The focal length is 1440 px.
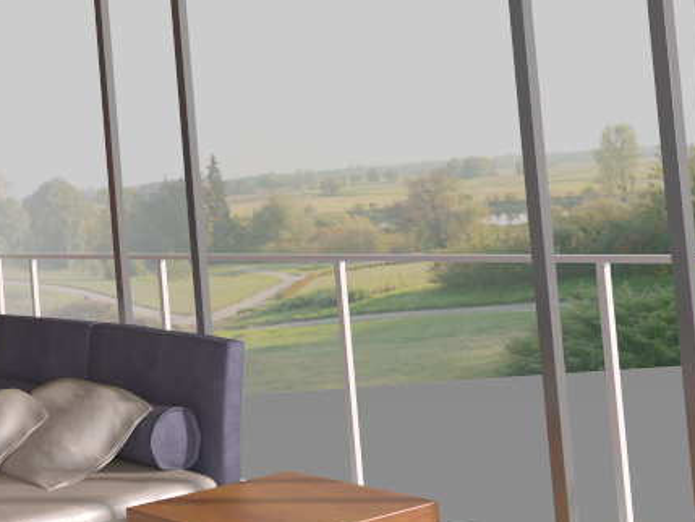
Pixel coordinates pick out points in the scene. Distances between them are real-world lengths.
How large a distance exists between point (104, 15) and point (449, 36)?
1922 centimetres

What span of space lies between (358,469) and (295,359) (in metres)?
18.9

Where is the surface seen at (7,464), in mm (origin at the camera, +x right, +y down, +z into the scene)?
(-1054, 632, 4451)

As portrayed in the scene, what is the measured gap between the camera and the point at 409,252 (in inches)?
969

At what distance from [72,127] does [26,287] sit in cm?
289

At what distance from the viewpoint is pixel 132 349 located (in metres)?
4.79

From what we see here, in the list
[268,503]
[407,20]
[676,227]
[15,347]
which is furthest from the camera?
[407,20]

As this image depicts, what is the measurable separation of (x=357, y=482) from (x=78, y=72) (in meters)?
19.5

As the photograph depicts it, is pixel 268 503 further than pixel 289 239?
No

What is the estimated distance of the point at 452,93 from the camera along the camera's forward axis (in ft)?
80.2

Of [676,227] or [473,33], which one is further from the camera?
[473,33]

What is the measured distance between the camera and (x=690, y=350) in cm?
365

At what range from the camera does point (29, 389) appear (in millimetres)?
5049

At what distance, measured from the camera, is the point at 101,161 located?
24485 millimetres

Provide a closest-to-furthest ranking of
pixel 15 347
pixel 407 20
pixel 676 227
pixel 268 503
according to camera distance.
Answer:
pixel 676 227 → pixel 268 503 → pixel 15 347 → pixel 407 20

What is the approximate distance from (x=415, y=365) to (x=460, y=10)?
6033 mm

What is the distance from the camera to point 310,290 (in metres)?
24.7

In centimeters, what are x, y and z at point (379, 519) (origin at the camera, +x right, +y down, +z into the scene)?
(8, 64, 369)

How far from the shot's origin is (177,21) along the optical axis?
17.1ft

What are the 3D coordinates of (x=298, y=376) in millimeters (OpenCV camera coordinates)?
(-839, 1952, 24753)

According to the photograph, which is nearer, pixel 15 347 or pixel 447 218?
pixel 15 347

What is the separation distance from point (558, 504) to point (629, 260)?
3.32ft

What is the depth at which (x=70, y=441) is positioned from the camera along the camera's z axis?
14.4ft
